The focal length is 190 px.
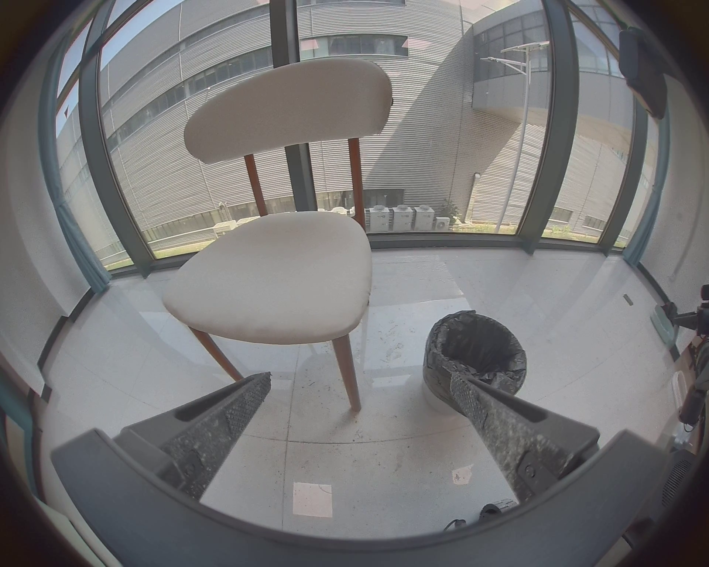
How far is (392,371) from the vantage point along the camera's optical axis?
0.591 meters

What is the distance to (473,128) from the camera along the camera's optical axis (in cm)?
68.8

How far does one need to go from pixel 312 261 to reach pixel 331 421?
47.9 cm

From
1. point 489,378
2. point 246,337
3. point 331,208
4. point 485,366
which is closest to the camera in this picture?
point 246,337

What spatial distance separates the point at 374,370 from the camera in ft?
1.970

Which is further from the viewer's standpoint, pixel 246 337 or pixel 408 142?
pixel 408 142

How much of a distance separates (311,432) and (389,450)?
0.748ft

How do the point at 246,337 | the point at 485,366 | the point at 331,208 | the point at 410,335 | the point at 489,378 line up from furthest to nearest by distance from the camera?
1. the point at 331,208
2. the point at 410,335
3. the point at 485,366
4. the point at 489,378
5. the point at 246,337

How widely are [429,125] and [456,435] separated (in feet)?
4.020

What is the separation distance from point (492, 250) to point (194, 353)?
1.667 metres

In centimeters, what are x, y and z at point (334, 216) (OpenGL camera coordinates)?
(-5.2, 17.1, -46.9)

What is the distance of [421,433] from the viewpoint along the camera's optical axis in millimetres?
446

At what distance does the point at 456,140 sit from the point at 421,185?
30.3 centimetres

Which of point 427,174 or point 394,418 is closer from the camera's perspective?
point 394,418

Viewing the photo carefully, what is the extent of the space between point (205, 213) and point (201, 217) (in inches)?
2.06

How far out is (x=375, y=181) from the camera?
2.998ft

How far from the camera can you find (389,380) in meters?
0.572

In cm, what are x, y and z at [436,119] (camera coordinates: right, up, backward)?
(38.4, 77.8, -68.8)

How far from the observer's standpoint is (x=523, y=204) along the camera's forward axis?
920 mm

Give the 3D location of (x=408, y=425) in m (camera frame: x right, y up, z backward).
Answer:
(0.155, -0.409, -0.467)

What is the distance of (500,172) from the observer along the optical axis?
0.816m

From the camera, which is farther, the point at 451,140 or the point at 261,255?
the point at 451,140

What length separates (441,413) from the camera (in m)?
0.480
